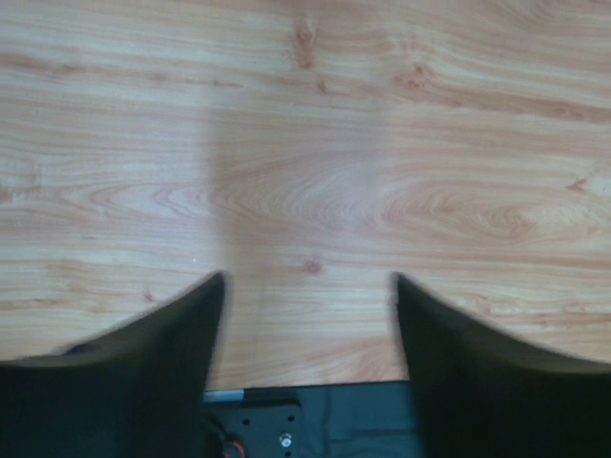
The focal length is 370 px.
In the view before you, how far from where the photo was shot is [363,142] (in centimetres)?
29.2

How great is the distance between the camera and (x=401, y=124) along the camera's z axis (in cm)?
29.4

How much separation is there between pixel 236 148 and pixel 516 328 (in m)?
0.33

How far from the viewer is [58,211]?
25.8 centimetres

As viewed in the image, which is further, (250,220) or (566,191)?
(566,191)

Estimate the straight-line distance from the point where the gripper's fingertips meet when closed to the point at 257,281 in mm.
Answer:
163

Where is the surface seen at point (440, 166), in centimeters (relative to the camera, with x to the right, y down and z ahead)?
(10.8, -5.5, 31.1)

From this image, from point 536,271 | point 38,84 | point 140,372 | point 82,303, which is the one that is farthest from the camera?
point 536,271

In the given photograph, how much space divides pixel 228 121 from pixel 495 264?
271mm

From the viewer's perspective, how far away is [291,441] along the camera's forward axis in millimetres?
349

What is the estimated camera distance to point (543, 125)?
32.2 cm

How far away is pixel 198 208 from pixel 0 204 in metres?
0.13

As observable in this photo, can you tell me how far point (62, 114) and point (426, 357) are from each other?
26.7 cm

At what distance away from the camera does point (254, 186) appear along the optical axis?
28.3 centimetres

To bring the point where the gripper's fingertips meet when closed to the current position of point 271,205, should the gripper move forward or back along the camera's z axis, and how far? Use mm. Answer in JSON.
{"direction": "forward", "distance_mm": 141}

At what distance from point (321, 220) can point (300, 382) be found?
0.15 meters

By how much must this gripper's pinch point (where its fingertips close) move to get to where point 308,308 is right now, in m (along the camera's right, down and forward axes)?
(-0.002, 0.046, 0.172)

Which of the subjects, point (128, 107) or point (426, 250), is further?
point (426, 250)

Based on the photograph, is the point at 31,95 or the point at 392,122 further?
the point at 392,122

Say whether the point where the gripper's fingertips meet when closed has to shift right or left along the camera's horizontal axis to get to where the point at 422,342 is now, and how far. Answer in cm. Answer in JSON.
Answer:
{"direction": "right", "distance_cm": 3.2}

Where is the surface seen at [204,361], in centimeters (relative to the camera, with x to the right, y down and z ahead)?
(-3.2, 3.9, 11.1)

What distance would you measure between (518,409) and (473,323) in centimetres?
4.0

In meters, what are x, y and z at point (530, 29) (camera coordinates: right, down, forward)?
(0.176, -0.163, 0.296)

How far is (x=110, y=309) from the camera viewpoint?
28.5 centimetres

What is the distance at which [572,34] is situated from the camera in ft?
1.00

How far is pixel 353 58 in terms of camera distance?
273 millimetres

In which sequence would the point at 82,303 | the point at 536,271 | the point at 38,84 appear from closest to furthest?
the point at 38,84 → the point at 82,303 → the point at 536,271
